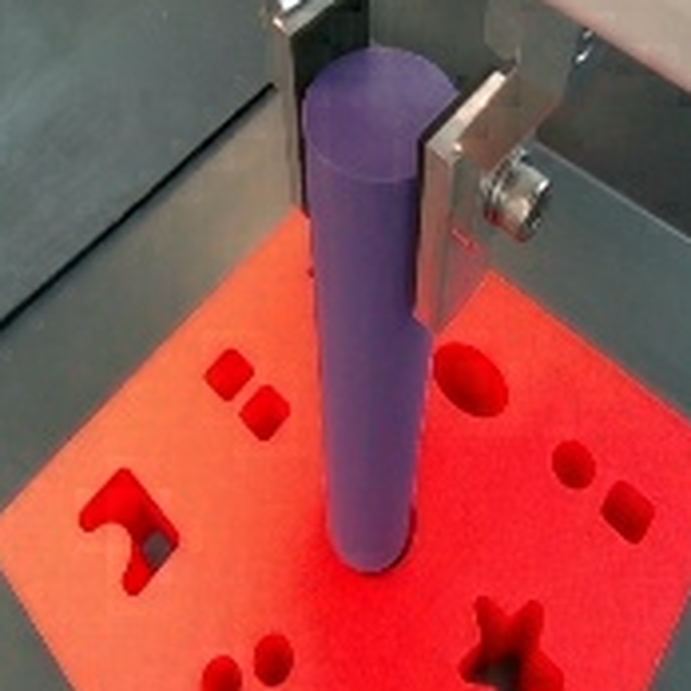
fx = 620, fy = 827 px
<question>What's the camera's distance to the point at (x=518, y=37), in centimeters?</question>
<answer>10.7 centimeters</answer>
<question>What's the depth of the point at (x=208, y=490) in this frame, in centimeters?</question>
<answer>26.2 centimeters</answer>
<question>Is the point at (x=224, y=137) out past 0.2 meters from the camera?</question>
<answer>Yes</answer>
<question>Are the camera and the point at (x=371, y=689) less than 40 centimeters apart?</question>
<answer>Yes</answer>
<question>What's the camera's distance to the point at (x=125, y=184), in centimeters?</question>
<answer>40.9 centimeters</answer>
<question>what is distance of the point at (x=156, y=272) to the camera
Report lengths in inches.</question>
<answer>15.3 inches</answer>
